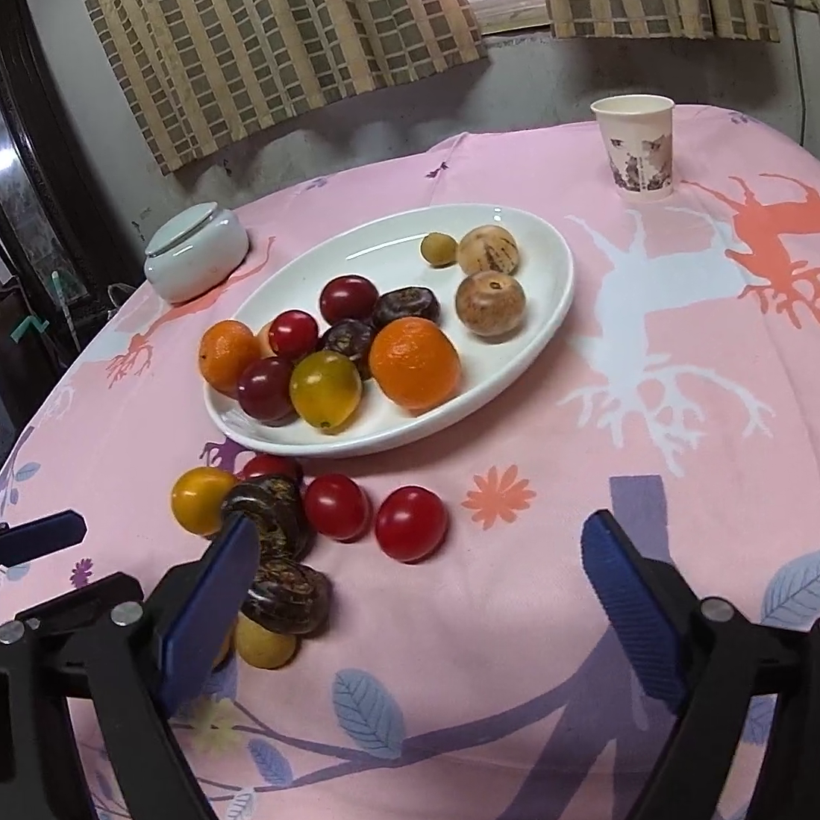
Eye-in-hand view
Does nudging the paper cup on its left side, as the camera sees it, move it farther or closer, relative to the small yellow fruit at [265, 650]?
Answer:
Farther.
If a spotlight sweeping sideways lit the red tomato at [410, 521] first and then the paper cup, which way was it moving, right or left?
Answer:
Right.
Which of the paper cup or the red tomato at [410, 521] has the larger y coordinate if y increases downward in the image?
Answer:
The red tomato.
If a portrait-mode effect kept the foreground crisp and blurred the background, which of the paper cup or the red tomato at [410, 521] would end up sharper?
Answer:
The red tomato.
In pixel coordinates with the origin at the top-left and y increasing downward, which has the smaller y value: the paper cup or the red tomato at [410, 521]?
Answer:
The paper cup.
